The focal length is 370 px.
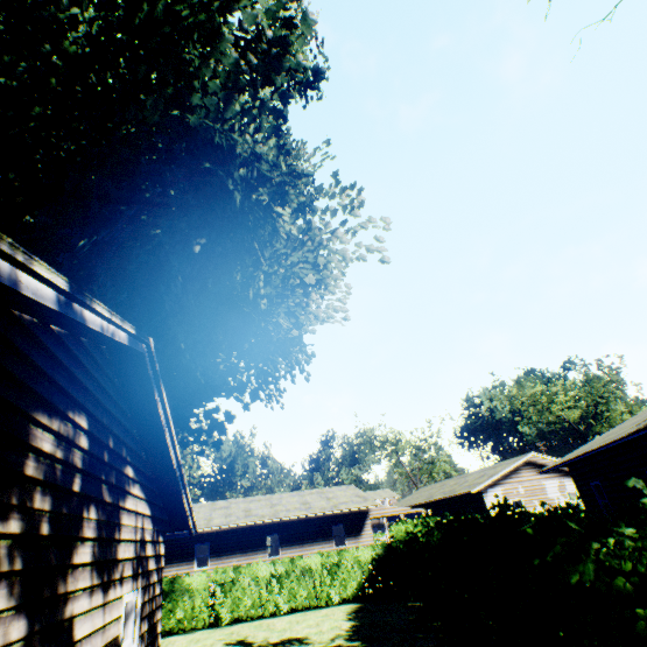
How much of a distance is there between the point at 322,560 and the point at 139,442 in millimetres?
15259

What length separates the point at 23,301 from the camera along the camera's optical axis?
2350 mm

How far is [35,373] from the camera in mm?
3219

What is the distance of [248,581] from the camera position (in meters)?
17.6

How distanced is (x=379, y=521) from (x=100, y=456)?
8492 cm

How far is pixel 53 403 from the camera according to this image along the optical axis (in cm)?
349

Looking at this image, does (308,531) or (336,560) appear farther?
(308,531)

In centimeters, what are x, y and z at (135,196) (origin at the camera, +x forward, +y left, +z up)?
(1072, 546, 366)

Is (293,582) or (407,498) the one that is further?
(407,498)

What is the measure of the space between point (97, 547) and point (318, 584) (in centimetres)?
1611

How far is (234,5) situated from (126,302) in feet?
29.6

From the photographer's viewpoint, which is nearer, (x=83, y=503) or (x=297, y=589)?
(x=83, y=503)

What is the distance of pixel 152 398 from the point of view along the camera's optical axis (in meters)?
5.70

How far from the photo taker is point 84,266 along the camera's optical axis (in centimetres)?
894

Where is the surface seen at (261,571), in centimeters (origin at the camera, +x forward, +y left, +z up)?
(1694, 296, -1172)

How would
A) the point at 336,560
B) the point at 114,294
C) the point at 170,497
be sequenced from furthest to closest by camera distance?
1. the point at 336,560
2. the point at 114,294
3. the point at 170,497

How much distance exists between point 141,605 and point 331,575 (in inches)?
545

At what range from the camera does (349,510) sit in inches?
1086

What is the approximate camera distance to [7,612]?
2.60m

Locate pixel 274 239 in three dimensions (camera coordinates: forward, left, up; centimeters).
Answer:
(921, 123, 205)

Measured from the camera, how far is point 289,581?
17.0m

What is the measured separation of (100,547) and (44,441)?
2.08 metres

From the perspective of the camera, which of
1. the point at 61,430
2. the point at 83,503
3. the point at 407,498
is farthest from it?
the point at 407,498
